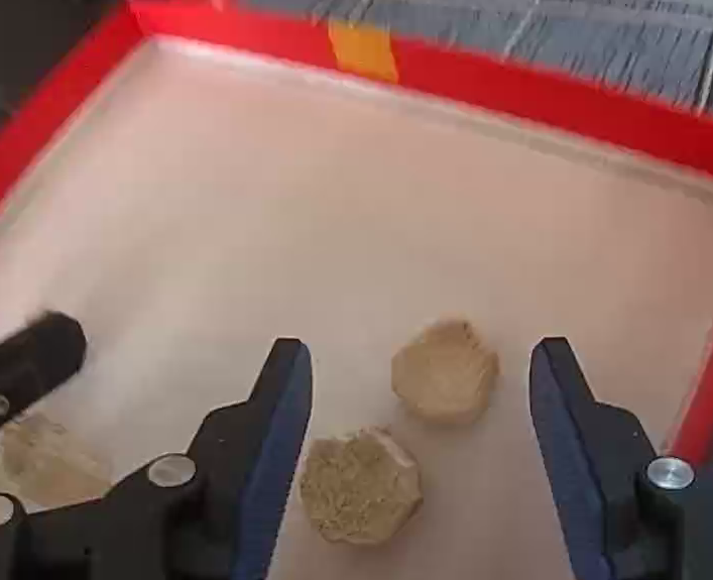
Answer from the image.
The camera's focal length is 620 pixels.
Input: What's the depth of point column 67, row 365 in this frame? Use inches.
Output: 6.2 inches
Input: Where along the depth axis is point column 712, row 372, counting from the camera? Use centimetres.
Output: 10.6 centimetres
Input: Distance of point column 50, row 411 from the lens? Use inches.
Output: 7.0 inches
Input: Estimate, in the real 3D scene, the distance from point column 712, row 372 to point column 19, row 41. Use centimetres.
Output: 96.8 centimetres
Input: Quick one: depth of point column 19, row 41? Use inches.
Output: 30.8 inches
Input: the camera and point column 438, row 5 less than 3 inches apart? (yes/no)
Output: no
